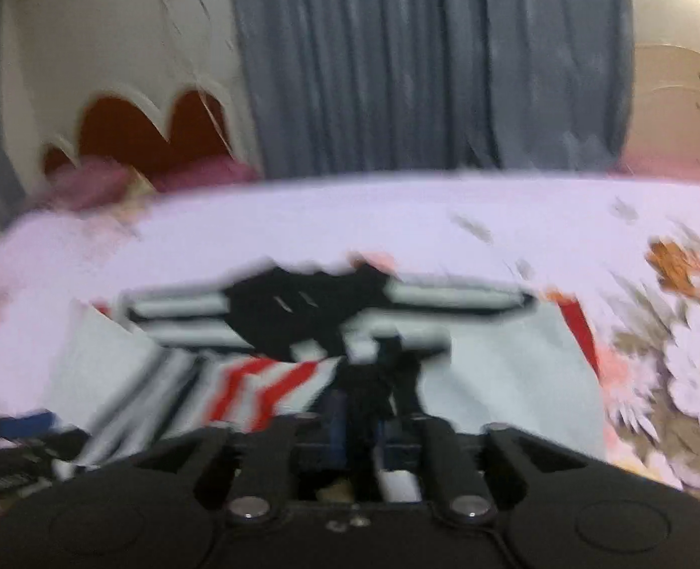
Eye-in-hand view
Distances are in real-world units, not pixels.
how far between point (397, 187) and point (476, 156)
1078 mm

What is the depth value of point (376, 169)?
1498 mm

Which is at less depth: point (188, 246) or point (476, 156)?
Point (188, 246)

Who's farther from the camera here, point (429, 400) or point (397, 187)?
Point (397, 187)

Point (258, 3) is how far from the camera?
1140 mm

